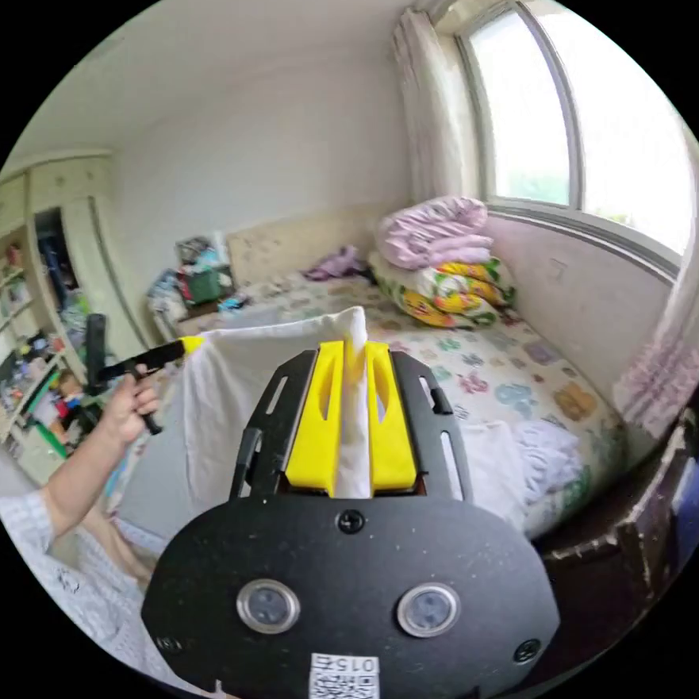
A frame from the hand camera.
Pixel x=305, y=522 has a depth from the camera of 4.4 centimeters.
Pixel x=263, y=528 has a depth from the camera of 4.2 centimeters.
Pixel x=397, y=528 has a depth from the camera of 4.3 centimeters.
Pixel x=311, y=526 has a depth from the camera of 4.4 centimeters.
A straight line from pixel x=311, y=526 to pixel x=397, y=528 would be 2.1 centimeters long.
